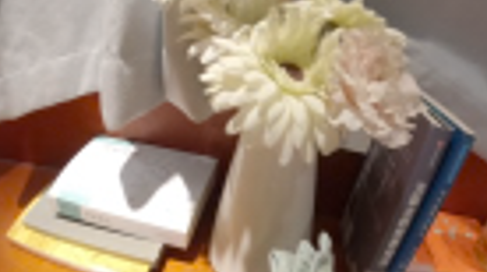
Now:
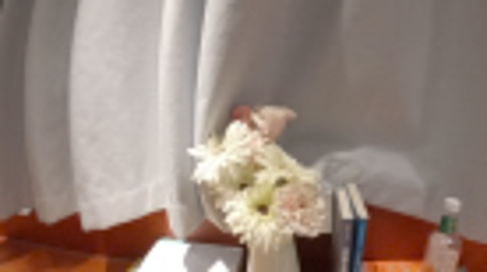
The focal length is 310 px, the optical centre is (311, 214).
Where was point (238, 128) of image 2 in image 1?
out of view
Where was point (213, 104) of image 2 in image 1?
out of view
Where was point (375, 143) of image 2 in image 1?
[452, 40]
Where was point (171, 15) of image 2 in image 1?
out of view
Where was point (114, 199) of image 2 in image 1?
[36, 70]
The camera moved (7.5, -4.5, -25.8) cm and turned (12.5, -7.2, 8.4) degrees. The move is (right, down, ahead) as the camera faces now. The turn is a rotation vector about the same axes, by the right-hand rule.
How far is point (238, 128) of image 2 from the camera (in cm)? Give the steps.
Same point in image 1: out of view, so can't triangulate
Depth by eye ≈ 46.7 cm
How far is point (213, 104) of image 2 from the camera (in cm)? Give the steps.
Same point in image 1: out of view, so can't triangulate
Depth by eye ≈ 45.4 cm
